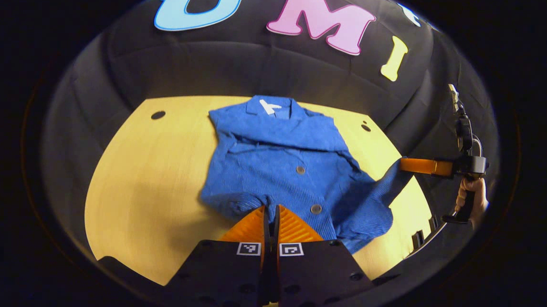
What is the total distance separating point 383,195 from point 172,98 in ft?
2.525

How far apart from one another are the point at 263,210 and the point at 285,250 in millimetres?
62

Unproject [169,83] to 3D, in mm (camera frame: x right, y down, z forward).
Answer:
(-410, -315, 439)

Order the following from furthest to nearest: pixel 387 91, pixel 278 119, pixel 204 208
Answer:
pixel 387 91, pixel 278 119, pixel 204 208

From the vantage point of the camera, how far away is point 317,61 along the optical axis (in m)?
0.470

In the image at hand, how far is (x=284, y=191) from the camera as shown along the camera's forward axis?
0.952 feet

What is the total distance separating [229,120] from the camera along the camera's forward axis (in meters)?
0.382

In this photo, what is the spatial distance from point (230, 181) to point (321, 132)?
296mm

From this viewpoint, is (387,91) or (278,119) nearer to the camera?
(278,119)

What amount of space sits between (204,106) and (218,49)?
24.2 centimetres

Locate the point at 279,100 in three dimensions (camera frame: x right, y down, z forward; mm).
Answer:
(26, -236, 563)

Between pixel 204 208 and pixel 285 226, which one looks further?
pixel 204 208

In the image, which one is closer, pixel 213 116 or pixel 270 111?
pixel 213 116

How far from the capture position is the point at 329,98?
0.631 meters

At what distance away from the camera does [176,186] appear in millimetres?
255

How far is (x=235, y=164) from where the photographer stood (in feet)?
1.036

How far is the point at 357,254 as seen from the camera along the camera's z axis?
198 mm

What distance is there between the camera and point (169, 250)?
0.158 meters

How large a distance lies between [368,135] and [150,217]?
29.82 inches

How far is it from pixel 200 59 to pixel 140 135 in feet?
1.156

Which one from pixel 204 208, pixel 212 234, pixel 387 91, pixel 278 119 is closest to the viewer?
pixel 212 234

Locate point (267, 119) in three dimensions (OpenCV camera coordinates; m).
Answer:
(-0.019, -0.111, 0.433)

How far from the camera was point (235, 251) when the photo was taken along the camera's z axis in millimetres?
66
